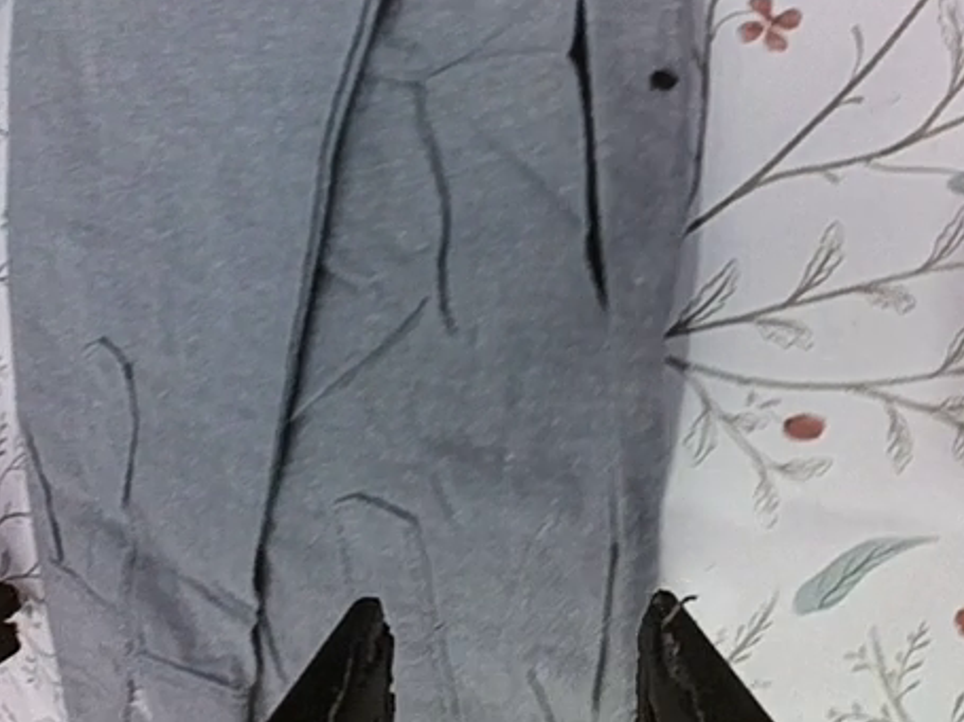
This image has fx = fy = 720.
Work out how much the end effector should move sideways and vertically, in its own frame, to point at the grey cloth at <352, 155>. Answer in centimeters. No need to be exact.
Left by 4 cm, up by 4 cm.
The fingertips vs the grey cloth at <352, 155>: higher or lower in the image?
Lower.
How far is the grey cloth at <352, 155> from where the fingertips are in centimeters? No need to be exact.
11 cm.
